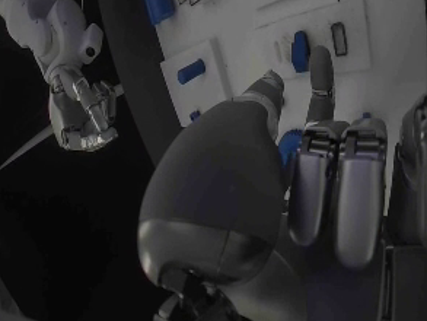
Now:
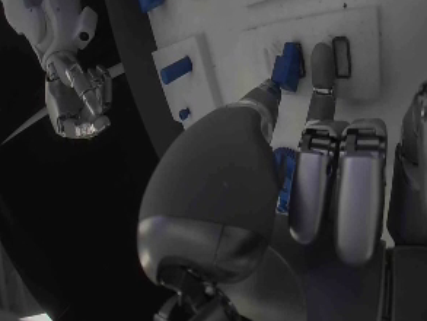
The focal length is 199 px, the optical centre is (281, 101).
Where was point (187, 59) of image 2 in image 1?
[200, 61]
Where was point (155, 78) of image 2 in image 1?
[163, 86]
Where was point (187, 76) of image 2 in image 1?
[200, 77]
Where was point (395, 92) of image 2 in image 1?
[382, 62]
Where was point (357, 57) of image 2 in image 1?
[351, 37]
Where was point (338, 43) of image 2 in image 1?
[336, 28]
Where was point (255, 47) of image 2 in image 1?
[267, 41]
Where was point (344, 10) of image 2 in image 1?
[338, 3]
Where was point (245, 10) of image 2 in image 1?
[256, 13]
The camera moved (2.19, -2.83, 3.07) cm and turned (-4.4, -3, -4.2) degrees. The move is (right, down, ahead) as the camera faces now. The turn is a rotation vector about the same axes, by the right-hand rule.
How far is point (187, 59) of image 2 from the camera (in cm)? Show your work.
Same point in image 1: (200, 61)
Lens distortion: too large to triangulate
Estimated depth ≈ 21.7 cm
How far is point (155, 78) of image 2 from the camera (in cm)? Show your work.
Same point in image 1: (163, 86)
Lens distortion: too large to triangulate
Estimated depth ≈ 35.3 cm
